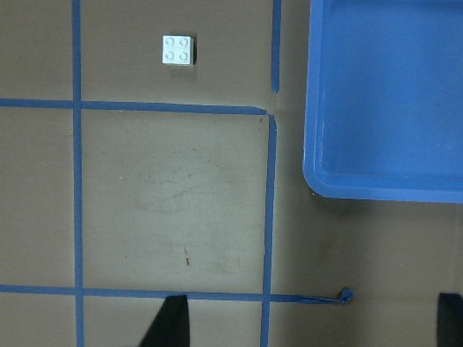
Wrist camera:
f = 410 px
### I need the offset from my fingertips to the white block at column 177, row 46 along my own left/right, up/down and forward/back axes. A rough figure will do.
Move 14 cm to the left, 15 cm up and 33 cm forward.

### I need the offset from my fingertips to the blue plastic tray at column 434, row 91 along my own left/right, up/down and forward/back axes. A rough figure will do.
Move 17 cm to the right, 9 cm up and 36 cm forward.

